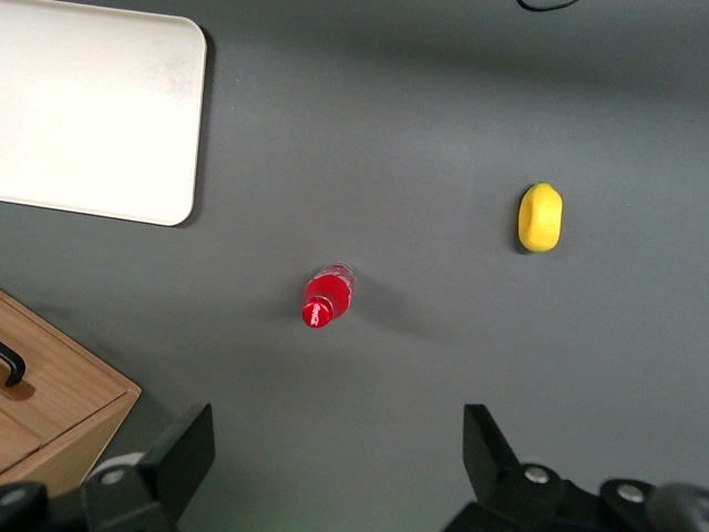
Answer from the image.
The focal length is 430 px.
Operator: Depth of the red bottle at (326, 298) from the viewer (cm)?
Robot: 41.6 cm.
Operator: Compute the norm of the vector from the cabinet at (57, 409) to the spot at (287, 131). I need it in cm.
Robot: 44.5 cm.
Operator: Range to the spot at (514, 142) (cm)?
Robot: 55.0 cm.
